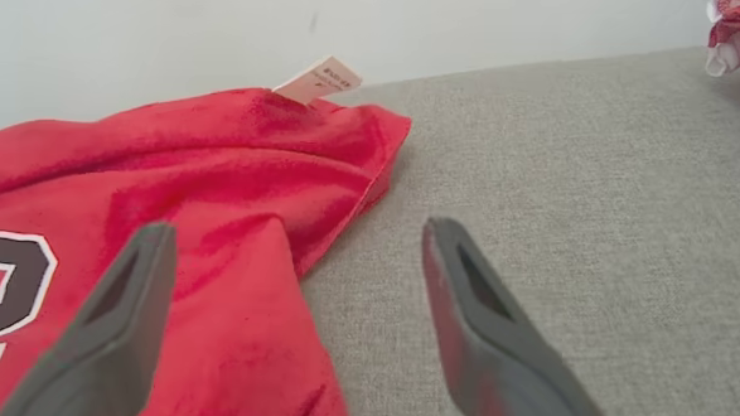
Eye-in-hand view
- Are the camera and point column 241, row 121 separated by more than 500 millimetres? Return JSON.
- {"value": false}
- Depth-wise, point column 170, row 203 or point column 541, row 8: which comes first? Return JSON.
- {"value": "point column 170, row 203"}
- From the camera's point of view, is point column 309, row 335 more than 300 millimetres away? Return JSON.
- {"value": false}
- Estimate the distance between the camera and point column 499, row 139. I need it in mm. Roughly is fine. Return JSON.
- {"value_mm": 313}
